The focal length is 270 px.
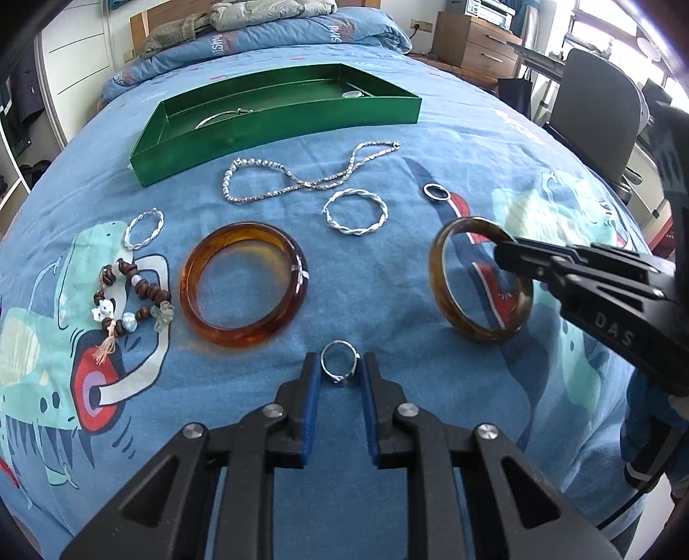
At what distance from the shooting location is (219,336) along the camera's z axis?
123 millimetres

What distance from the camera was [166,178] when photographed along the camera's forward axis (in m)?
0.187

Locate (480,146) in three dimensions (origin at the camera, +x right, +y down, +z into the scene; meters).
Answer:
(0.160, -0.165, 0.241)

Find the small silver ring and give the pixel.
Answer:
(339,361)

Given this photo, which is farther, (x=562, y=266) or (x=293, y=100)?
(x=293, y=100)

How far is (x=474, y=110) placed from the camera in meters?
0.332

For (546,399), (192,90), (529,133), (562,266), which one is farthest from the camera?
(529,133)

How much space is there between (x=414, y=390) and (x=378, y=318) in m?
0.041

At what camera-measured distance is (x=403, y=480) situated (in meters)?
0.095

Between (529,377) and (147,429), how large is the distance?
21.1 centimetres

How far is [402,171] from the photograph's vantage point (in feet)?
0.625

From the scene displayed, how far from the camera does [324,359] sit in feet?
0.403

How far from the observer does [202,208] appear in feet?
0.548

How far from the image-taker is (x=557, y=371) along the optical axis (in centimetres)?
11.7

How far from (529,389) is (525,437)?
28mm

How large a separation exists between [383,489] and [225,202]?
0.652 ft

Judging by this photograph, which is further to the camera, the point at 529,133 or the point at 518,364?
the point at 529,133

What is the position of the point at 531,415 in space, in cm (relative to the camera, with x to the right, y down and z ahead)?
(10.6, 6.9, 10.7)
